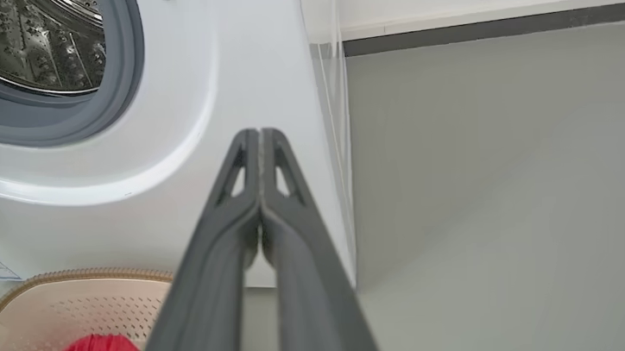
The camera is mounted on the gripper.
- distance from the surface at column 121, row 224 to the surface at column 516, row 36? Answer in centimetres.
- 88.1 centimetres
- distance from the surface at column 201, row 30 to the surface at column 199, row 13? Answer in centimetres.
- 1.5 centimetres
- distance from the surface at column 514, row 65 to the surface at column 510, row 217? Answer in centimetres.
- 37.3 centimetres
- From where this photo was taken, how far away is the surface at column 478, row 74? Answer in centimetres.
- 88.1 centimetres
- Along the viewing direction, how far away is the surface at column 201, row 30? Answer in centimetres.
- 32.0 centimetres
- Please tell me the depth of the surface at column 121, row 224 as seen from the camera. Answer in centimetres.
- 50.9 centimetres
